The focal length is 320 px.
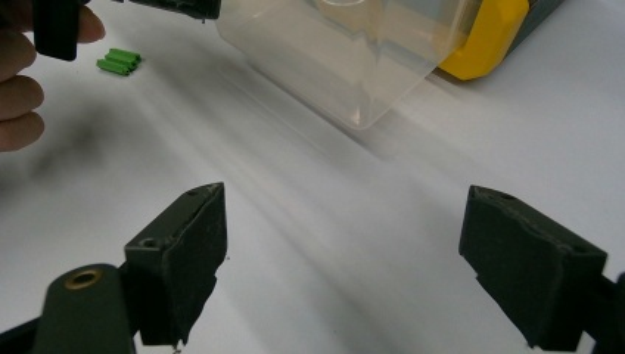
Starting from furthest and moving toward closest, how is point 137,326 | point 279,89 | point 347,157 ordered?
point 279,89 > point 347,157 > point 137,326

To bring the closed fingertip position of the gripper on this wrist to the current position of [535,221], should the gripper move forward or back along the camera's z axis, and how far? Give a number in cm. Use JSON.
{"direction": "back", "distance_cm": 4.2}

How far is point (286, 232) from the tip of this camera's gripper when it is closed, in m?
0.051

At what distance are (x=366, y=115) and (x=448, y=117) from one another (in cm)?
5.2

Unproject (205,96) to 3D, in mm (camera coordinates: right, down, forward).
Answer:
(-68, -52, 206)

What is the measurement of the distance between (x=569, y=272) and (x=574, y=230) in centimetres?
10.9

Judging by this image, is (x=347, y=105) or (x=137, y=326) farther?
(x=347, y=105)

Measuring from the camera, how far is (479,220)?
83mm

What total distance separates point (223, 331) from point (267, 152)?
91 millimetres

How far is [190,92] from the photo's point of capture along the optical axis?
0.209m

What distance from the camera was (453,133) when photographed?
0.579 feet

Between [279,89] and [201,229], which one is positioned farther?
[279,89]

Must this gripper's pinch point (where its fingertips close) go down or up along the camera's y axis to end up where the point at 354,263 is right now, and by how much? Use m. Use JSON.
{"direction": "down", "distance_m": 0.032}

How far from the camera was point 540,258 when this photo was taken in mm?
66

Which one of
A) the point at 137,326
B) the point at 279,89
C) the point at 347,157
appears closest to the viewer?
the point at 137,326

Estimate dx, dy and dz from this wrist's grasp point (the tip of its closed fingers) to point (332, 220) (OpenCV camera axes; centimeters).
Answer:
(0.1, 1.5, 4.3)

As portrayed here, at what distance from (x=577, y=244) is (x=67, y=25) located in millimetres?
187

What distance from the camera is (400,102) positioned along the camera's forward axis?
19.1cm

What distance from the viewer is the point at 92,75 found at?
0.227 metres

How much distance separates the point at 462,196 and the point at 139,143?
18.3 cm

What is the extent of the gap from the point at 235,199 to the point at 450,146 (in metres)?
0.118

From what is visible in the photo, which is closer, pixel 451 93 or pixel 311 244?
pixel 311 244

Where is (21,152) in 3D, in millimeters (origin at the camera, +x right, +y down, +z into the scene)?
(-179, -15, 196)

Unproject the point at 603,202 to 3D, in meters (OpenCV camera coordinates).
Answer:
(0.138, 0.012, 0.150)

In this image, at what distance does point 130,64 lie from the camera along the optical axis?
0.222m

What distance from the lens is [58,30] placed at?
13.3cm

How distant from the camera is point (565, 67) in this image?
196 mm
